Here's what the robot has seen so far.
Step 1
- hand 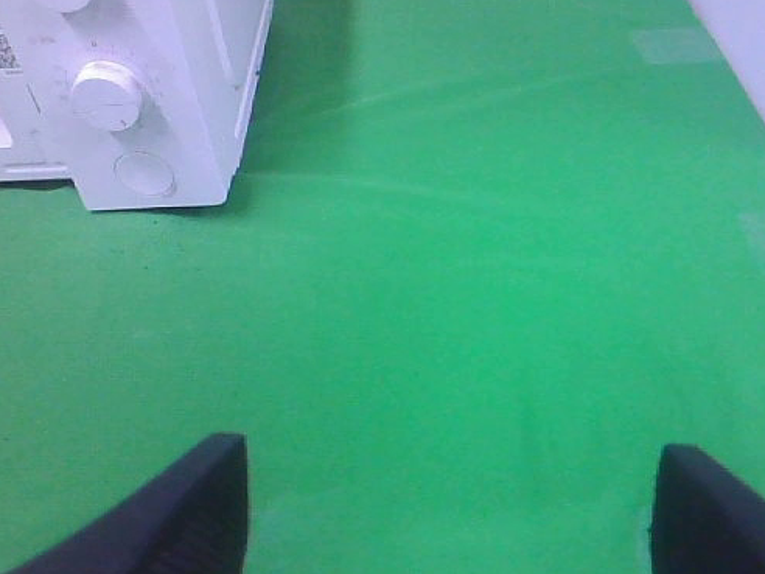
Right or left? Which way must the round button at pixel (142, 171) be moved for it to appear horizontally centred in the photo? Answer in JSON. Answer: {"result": "right"}
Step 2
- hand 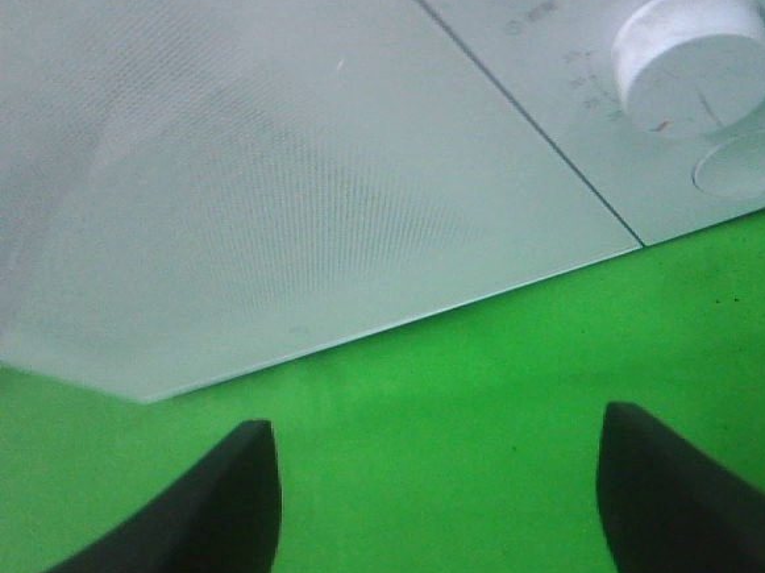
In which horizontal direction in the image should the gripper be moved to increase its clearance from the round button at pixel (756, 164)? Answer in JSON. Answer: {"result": "left"}
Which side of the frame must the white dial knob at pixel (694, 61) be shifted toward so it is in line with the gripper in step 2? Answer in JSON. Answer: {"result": "left"}
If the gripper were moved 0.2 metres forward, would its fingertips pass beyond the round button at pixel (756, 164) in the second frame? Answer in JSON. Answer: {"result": true}
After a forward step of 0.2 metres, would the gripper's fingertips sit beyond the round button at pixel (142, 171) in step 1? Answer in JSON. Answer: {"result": false}
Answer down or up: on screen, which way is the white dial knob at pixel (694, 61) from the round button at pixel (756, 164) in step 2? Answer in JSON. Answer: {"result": "up"}
